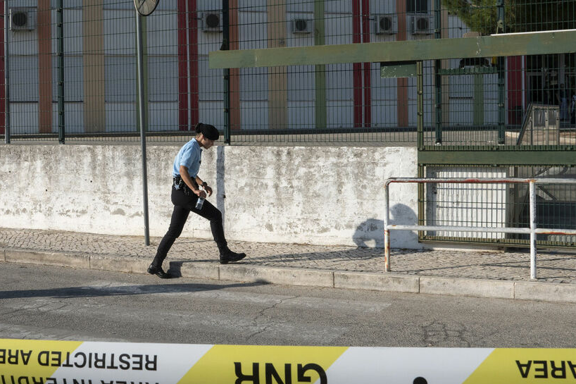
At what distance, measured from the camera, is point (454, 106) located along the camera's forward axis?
953cm

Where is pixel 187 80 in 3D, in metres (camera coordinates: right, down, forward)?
(-1.43, -1.59, 11.48)

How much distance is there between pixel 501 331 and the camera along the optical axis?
6.03m

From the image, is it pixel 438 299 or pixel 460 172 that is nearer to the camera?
pixel 438 299

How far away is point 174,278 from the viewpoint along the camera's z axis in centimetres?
888

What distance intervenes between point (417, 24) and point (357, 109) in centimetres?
130

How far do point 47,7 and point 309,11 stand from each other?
4087 millimetres

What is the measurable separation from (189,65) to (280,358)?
882 centimetres

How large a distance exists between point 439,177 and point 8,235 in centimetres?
607

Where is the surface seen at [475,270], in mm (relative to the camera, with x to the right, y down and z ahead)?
(1920, 800, 8142)

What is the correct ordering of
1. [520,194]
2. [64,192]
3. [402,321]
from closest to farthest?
[402,321]
[520,194]
[64,192]

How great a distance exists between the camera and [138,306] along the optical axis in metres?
7.23

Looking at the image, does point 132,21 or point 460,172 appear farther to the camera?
point 132,21

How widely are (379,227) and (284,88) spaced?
2304 mm

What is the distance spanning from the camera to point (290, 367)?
2721 mm

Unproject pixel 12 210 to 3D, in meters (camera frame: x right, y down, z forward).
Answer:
(-4.09, 0.27, 12.15)

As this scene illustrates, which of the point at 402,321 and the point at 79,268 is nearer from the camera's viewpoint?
the point at 402,321

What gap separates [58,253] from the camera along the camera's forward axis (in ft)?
32.2

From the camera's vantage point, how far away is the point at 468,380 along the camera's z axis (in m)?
2.57

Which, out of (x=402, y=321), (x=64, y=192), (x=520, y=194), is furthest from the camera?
(x=64, y=192)

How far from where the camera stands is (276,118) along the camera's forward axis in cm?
1048

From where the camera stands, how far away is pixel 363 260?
8987mm

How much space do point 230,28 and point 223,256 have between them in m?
3.55
